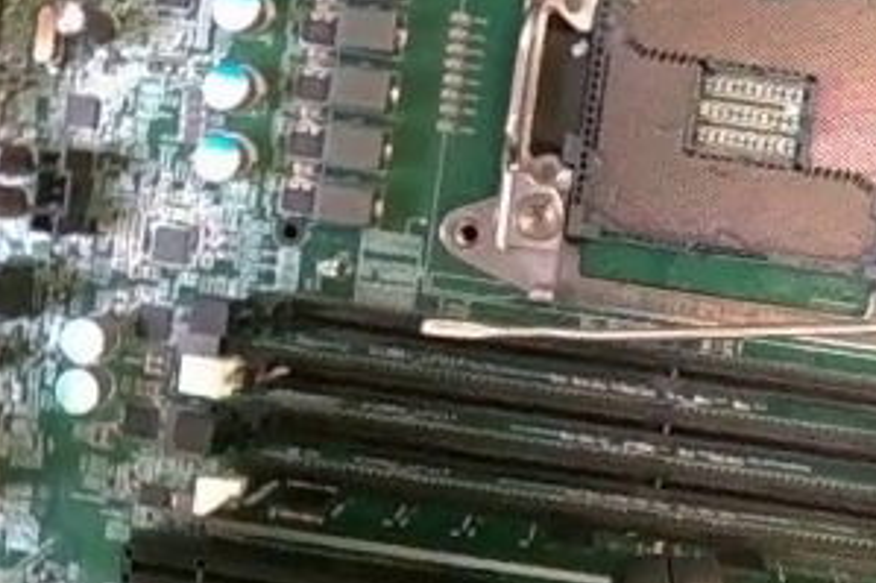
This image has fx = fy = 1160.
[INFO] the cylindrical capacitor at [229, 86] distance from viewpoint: 20.1 centimetres.
